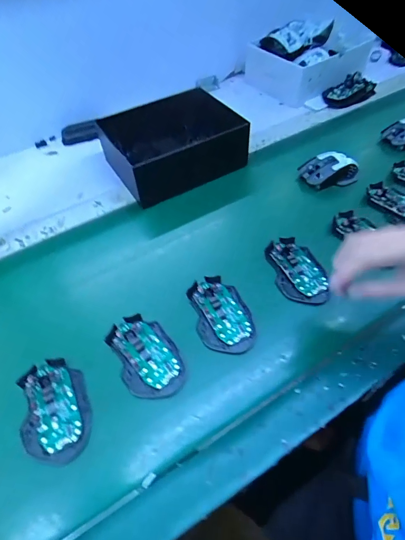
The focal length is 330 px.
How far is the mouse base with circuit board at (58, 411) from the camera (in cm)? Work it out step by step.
Edge pixels: (55, 358), (55, 464)
Real size ≈ 12.3 cm
Apparent size = 464 - 358 = 106 px
Depth = focal length * real size / apparent size = 330 * 12.3 / 106 = 38.3 cm
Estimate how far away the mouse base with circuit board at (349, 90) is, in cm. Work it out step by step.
Edge pixels: (328, 107), (369, 80)
Real size ≈ 11.3 cm
Apparent size = sqrt((369 - 328)^2 + (107 - 80)^2) = 49 px
Depth = focal length * real size / apparent size = 330 * 11.3 / 49 = 76.1 cm
